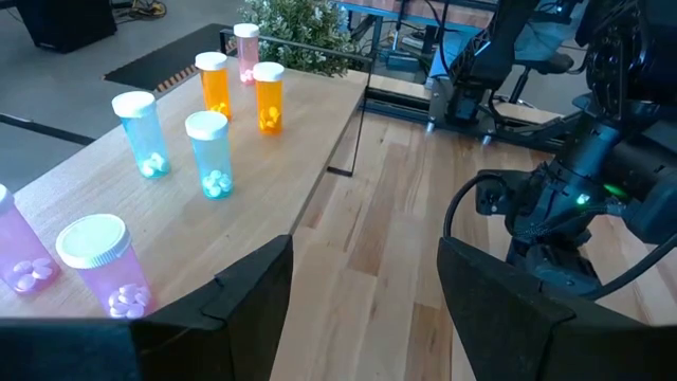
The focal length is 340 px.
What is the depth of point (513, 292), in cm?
7.0
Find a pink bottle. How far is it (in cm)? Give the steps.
Location: (245, 31)
Opposite edges: (246, 23), (246, 83)
Size in pixels = 83 - 23 = 60 px
Real size ≈ 6.4 cm
Distance from the camera = focal length · real size / size in pixels = 340 · 6.4 / 60 = 36.3 cm
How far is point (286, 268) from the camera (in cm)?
9.3
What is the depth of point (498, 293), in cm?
7.4
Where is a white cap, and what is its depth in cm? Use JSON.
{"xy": [95, 239], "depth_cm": 14.9}
